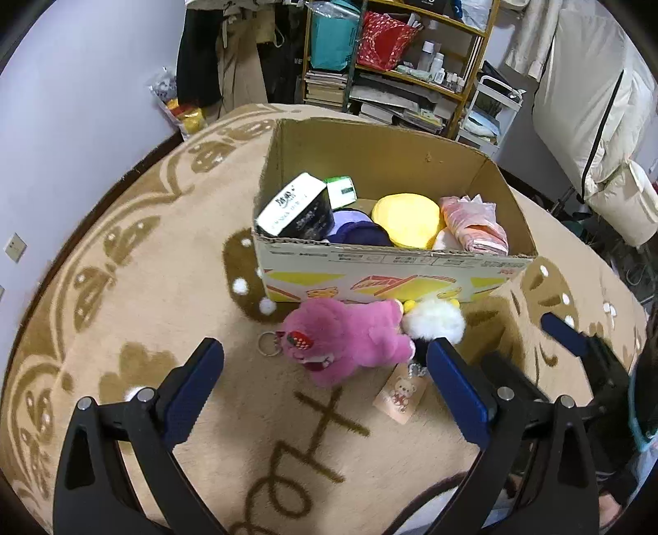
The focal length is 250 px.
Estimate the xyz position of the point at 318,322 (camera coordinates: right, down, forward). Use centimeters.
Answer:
(-0.6, 4.2, 19.6)

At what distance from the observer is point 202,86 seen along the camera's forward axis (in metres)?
0.74

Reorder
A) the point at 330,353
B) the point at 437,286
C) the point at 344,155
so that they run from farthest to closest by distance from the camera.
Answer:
1. the point at 344,155
2. the point at 437,286
3. the point at 330,353

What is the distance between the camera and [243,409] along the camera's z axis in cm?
18.9

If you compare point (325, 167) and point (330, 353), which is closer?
point (330, 353)

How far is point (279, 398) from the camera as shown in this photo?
0.656ft

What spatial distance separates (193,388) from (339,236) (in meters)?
0.15

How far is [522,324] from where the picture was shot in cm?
25.7

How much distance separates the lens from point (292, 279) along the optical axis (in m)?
0.20

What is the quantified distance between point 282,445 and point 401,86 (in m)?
1.20

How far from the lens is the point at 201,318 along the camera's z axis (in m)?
0.22

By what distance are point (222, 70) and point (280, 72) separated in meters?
0.28

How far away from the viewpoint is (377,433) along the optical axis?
0.19 metres

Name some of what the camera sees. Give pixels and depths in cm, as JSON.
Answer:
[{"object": "rug", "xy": [144, 296], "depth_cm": 22.3}, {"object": "cardboard box", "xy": [382, 275], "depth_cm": 19.3}, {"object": "pink plush bear", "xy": [349, 335], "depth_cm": 19.6}, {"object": "white fluffy toy", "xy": [436, 323], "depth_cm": 20.3}]

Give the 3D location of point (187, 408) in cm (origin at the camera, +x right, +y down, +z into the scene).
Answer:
(-4.8, 4.8, 6.8)

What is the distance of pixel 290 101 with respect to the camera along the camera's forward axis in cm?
101.1

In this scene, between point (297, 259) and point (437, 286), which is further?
point (437, 286)

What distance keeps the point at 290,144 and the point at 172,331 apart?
224 millimetres
